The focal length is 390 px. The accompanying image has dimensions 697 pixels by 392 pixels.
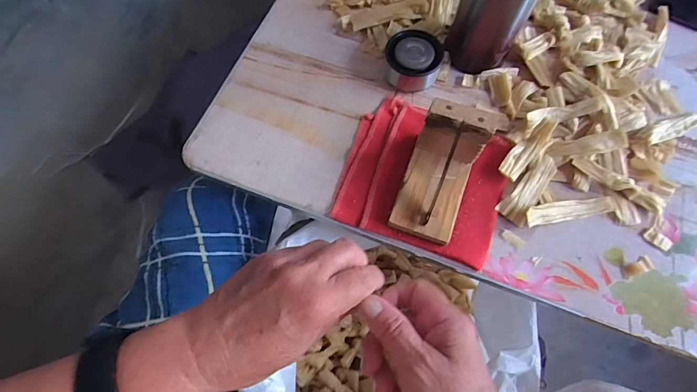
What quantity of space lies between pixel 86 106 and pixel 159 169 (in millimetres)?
338

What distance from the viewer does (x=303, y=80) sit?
1.522 ft

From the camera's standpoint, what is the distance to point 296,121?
0.442 m

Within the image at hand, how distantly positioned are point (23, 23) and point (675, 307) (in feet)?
5.441

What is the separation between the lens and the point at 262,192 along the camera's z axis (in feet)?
1.331

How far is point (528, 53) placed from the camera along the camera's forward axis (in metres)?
0.451

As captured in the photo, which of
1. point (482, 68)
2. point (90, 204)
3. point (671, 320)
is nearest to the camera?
point (671, 320)

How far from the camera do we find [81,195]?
927 mm

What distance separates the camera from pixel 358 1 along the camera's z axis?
0.501 m

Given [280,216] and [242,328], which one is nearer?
[242,328]

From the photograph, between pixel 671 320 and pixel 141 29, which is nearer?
pixel 671 320

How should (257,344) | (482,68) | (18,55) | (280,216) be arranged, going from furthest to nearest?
(18,55) > (280,216) > (482,68) > (257,344)

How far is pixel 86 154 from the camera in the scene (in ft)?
3.207

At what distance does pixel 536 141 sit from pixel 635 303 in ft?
0.592

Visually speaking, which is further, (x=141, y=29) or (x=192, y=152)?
(x=141, y=29)

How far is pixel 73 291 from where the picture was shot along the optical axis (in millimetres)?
838

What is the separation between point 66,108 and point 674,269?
4.265ft

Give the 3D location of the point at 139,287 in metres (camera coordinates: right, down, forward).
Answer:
(-0.230, 0.102, 0.427)

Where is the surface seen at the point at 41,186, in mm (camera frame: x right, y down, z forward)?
(-745, -24, 937)

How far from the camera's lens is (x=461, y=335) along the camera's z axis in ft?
0.782

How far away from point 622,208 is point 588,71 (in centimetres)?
16.8

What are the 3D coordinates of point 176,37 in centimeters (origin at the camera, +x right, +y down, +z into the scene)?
(-49.6, -45.5, 111.2)

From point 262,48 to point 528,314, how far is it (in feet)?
1.493
